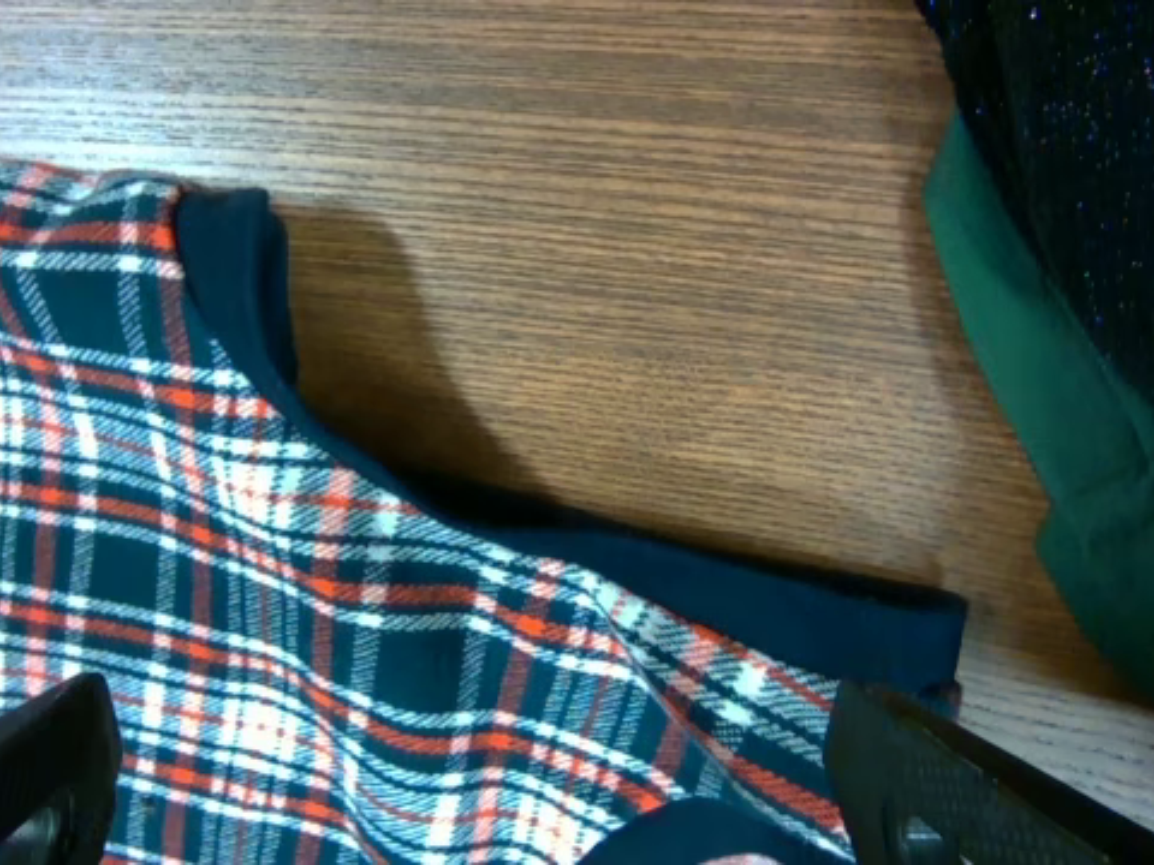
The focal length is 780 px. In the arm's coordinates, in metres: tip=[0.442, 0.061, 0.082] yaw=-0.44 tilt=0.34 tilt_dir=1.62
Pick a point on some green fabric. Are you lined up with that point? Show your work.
Green fabric: pixel (1152, 563)
Where the gripper would land: (550, 546)
Gap right in the picture: about 0.118 m
Gap up in the picture: about 0.001 m
Picture right, in the arm's axes = (cos(yaw), sin(yaw)) = (cos(-0.44), sin(-0.44)) = (0.905, -0.426)
Picture up, in the arm's axes = (-sin(yaw), cos(yaw)) = (0.426, 0.905)
Move = gap right * picture right + gap up * picture up = 0.118 * (0.905, -0.426) + 0.001 * (0.426, 0.905) = (0.107, -0.049) m
Target = tip + move = (0.442, 0.061) + (0.107, -0.049) = (0.549, 0.012) m
Length of the move = sqrt(0.107^2 + (-0.049)^2) = 0.118 m
Lined up (within 0.02 m)? 0.118 >= 0.02, so no
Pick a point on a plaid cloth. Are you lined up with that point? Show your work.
Plaid cloth: pixel (34, 505)
Where the gripper would land: (550, 546)
Gap right in the picture: about -0.141 m
Gap up in the picture: about 0.000 m
Picture right, in the arm's axes = (cos(yaw), sin(yaw)) = (cos(-0.44), sin(-0.44)) = (0.905, -0.426)
Picture up, in the arm's axes = (-sin(yaw), cos(yaw)) = (0.426, 0.905)
Move = gap right * picture right + gap up * picture up = -0.141 * (0.905, -0.426) + 0.000 * (0.426, 0.905) = (-0.128, 0.060) m
Target = tip + move = (0.442, 0.061) + (-0.128, 0.060) = (0.314, 0.121) m
Length of the move = sqrt((-0.128)^2 + 0.060^2) = 0.141 m
Lined up (within 0.02 m)? 0.141 >= 0.02, so no
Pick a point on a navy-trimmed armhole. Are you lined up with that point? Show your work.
Navy-trimmed armhole: pixel (864, 628)
Where the gripper would land: (550, 546)
Gap right in the picture: about 0.064 m
Gap up in the picture: about -0.013 m
Picture right, in the arm's axes = (cos(yaw), sin(yaw)) = (cos(-0.44), sin(-0.44)) = (0.905, -0.426)
Picture up, in the arm's axes = (-sin(yaw), cos(yaw)) = (0.426, 0.905)
Move = gap right * picture right + gap up * picture up = 0.064 * (0.905, -0.426) + (-0.013) * (0.426, 0.905) = (0.052, -0.039) m
Target = tip + move = (0.442, 0.061) + (0.052, -0.039) = (0.494, 0.022) m
Length of the move = sqrt(0.052^2 + (-0.039)^2) = 0.065 m
Lined up (within 0.02 m)? 0.065 >= 0.02, so no
